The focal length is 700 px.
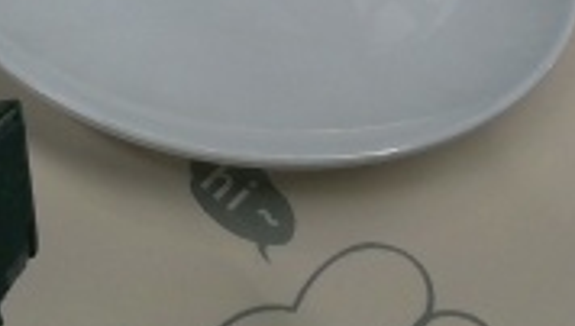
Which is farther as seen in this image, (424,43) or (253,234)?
(424,43)

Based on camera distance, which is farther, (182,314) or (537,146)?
(537,146)

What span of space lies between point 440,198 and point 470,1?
7.4cm

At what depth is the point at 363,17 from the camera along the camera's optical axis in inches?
8.42

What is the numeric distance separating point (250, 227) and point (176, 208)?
0.019 meters

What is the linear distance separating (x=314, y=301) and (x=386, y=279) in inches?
0.72

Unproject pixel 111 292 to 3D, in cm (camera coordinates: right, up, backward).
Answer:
(-3.9, -2.9, -16.1)

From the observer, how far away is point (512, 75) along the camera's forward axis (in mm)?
190

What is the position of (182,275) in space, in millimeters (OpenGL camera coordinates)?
(-24, -26, -165)

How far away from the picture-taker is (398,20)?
21.5 centimetres

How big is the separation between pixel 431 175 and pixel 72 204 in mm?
91

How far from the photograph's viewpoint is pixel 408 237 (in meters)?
0.177

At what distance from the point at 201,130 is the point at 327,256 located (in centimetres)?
4.4

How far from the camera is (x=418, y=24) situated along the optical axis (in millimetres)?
215

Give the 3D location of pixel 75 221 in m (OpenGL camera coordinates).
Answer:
(-0.050, -0.013, -0.168)

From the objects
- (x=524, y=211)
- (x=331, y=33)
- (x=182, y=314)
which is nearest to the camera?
(x=182, y=314)

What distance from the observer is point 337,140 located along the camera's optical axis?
0.587ft

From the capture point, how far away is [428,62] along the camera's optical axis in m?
0.207

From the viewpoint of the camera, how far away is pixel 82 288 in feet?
0.526

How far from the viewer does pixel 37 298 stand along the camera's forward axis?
0.158 metres

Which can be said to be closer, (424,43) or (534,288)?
(534,288)

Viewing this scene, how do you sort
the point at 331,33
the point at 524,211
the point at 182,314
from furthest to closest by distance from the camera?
the point at 331,33, the point at 524,211, the point at 182,314

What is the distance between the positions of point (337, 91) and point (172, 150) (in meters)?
0.056
